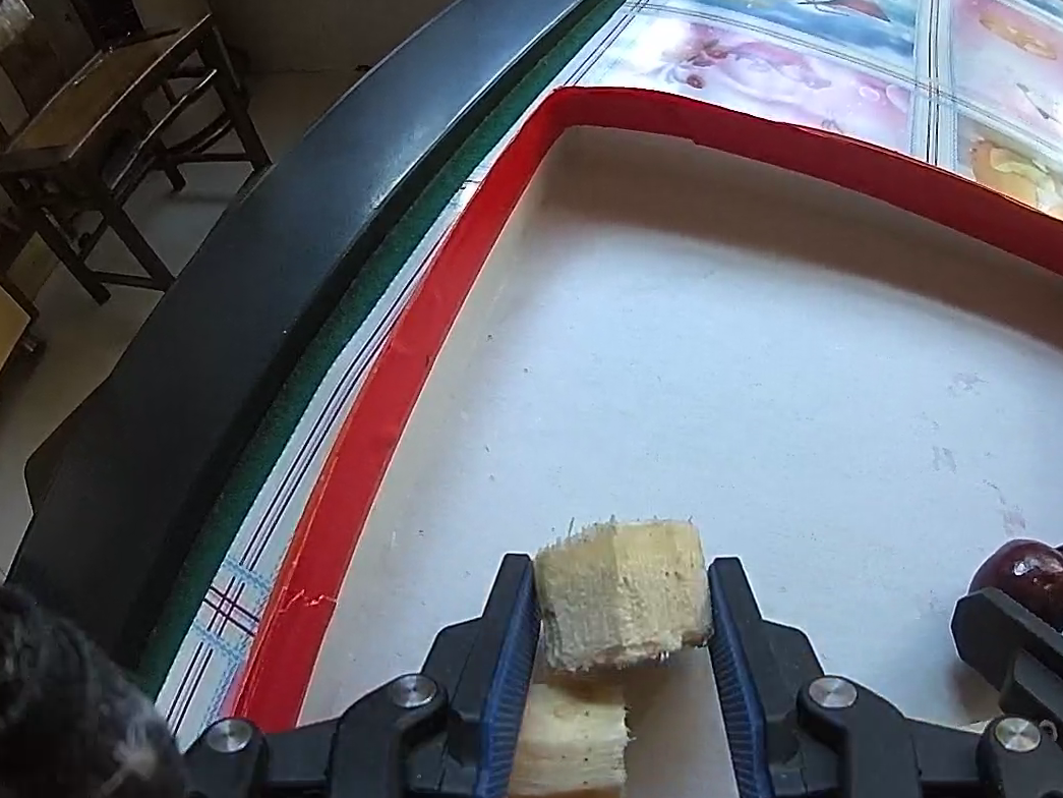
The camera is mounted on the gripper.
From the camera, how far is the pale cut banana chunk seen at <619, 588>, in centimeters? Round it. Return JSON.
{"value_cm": 10}
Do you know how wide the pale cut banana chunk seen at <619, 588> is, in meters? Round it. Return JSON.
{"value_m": 0.03}
